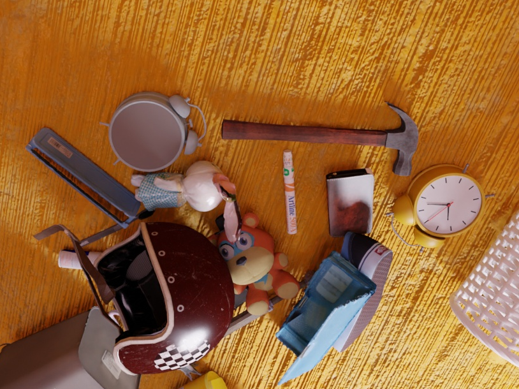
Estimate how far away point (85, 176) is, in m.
0.923
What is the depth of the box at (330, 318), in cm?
95.4
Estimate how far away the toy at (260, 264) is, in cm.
97.1
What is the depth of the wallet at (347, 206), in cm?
93.9
